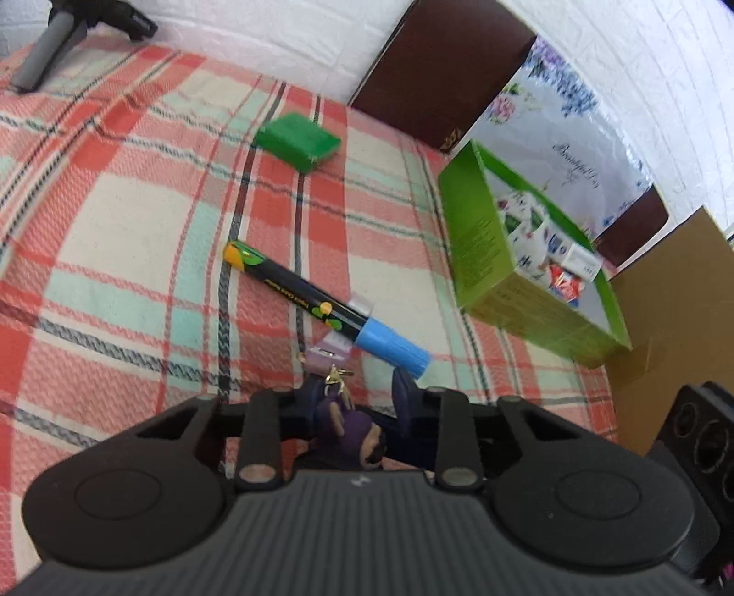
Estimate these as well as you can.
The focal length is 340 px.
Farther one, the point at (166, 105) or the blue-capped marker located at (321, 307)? The point at (166, 105)
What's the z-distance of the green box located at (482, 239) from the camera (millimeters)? Approx. 288mm
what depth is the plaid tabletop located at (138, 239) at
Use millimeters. Approx. 173mm
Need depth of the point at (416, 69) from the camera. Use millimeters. Approx. 382mm
